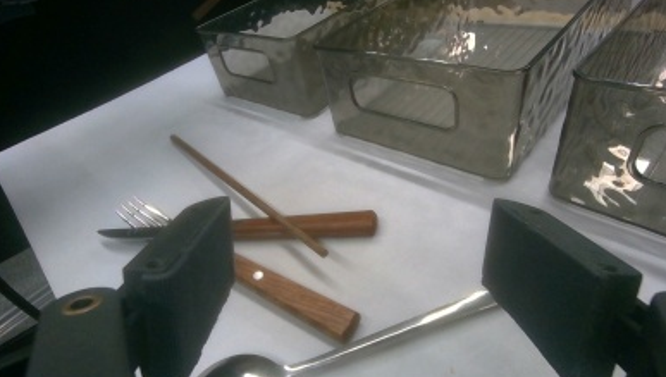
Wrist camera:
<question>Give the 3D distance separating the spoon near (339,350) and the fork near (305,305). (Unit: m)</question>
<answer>0.027 m.</answer>
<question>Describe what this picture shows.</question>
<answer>A gripper is held over a white surface where a few utensils lie in front of a row of clear, smoky-coloured bins.</answer>
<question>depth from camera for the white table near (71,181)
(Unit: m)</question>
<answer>0.353 m.</answer>
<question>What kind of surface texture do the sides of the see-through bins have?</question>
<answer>Their sides have a wavy, rippled texture.</answer>
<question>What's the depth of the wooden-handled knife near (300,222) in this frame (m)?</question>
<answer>0.236 m.</answer>
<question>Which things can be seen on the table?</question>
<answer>A fork, knife, spoon, chopstick and three bins</answer>
